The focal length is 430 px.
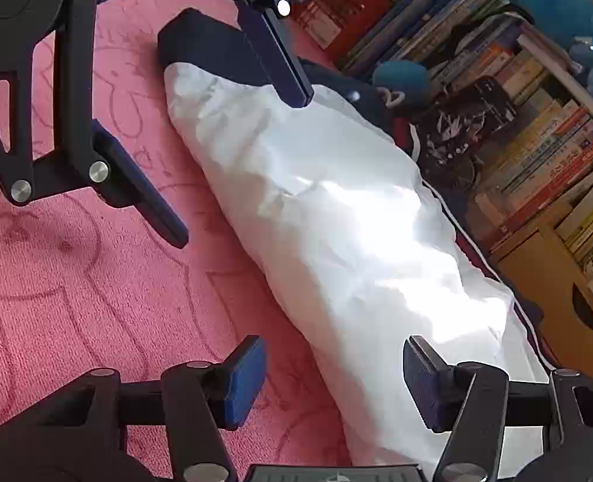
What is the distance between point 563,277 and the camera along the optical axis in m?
0.451

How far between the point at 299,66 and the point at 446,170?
0.395m

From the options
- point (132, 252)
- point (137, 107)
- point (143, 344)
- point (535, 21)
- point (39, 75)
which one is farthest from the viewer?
point (535, 21)

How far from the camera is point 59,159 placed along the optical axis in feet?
0.367

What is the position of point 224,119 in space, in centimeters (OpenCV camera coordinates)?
(-4.6, -7.5, 26.6)

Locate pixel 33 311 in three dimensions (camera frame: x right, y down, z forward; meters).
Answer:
(-0.104, 0.027, 0.149)

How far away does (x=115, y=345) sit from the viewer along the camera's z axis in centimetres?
16.4

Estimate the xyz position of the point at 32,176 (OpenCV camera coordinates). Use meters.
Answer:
(-0.074, -0.018, 0.106)

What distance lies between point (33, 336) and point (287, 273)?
4.72 inches

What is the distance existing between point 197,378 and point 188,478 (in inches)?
1.37

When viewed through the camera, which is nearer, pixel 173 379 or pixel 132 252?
pixel 173 379

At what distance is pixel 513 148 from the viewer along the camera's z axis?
52.2cm

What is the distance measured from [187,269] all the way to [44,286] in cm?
7.5

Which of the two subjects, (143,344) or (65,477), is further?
(143,344)

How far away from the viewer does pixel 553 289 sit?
0.457 m

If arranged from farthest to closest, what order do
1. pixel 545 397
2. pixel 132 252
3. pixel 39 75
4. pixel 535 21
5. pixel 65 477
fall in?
pixel 535 21
pixel 39 75
pixel 132 252
pixel 545 397
pixel 65 477

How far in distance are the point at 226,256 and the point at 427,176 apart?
1.180 ft

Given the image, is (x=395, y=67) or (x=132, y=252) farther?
(x=395, y=67)

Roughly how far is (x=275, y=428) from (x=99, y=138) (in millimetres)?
143

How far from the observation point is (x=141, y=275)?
0.193m

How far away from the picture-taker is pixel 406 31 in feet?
1.841

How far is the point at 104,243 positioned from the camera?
7.50 inches

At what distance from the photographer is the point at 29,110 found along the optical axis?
10.1 centimetres
